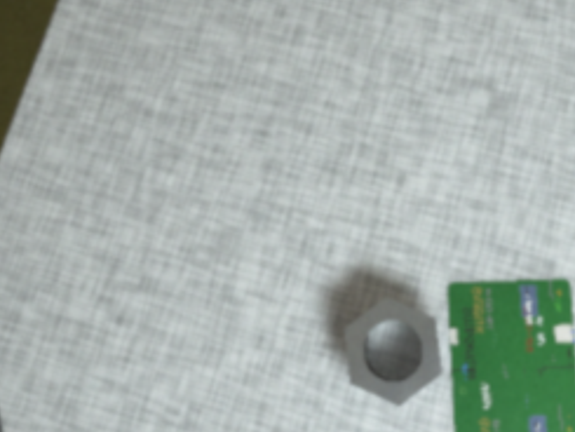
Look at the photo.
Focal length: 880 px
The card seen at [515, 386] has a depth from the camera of 37.9 centimeters.
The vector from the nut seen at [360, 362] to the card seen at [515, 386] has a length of 6.9 centimeters.
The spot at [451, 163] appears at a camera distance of 39.6 centimeters.
